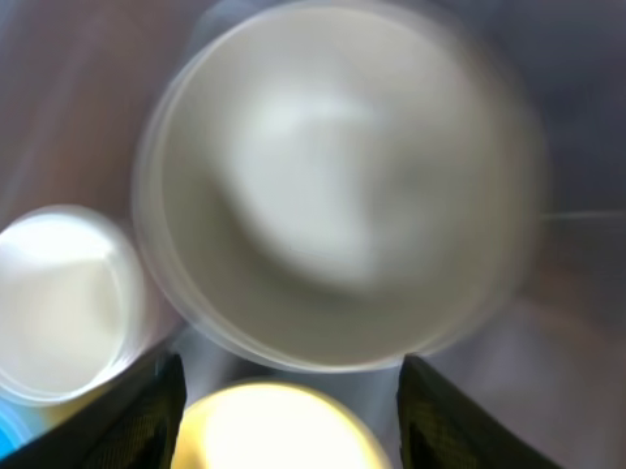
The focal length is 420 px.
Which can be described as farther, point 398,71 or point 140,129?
point 140,129

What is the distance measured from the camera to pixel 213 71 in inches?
8.25

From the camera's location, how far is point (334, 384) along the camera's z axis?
0.275m

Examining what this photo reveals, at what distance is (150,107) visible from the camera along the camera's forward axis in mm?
299

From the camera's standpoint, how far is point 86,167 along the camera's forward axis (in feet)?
0.966

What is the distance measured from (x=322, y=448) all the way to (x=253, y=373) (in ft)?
0.246

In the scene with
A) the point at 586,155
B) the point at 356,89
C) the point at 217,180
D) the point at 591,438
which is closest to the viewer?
the point at 356,89

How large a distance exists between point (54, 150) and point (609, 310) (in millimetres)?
398

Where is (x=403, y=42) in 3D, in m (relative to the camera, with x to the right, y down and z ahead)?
(0.042, -0.090, 0.199)

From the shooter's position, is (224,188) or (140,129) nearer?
(224,188)

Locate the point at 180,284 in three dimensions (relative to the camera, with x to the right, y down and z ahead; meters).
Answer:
(-0.064, 0.024, 0.200)

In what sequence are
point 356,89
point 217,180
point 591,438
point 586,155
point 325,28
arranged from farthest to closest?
1. point 586,155
2. point 591,438
3. point 217,180
4. point 356,89
5. point 325,28

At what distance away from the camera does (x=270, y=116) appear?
0.826 feet

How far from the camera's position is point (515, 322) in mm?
285

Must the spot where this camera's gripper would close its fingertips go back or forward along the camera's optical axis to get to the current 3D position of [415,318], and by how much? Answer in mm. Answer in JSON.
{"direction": "forward", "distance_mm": 103}

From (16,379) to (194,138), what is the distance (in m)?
0.145

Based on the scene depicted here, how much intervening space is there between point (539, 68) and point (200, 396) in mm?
325

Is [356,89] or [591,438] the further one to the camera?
[591,438]

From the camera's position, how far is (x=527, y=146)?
297 millimetres

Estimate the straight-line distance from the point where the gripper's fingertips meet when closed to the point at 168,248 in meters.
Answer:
0.133

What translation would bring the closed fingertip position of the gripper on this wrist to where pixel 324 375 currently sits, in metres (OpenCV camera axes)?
(0.013, 0.057, 0.181)

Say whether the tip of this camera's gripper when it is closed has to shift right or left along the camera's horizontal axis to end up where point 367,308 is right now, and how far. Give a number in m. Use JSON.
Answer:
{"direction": "right", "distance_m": 0.034}

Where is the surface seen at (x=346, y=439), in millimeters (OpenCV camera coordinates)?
(16, 103, 214)

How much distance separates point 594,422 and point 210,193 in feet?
0.920

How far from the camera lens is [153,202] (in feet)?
0.682

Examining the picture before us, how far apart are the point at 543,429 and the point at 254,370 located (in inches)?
7.39

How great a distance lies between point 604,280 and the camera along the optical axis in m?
0.288
